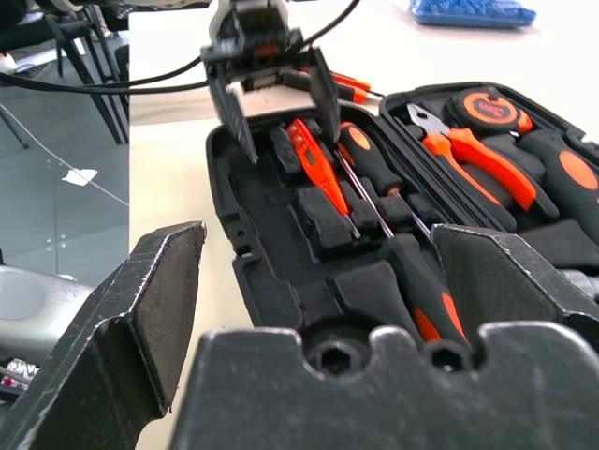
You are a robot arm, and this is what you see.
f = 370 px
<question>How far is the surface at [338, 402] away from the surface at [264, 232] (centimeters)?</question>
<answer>20.5cm</answer>
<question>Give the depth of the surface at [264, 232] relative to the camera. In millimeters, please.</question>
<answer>245mm</answer>
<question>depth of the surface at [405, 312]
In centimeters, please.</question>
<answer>18.7cm</answer>
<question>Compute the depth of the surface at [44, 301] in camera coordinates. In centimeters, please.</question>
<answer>35.1cm</answer>
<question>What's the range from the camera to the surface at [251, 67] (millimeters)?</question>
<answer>284mm</answer>
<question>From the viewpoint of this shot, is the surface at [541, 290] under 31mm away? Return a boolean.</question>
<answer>false</answer>
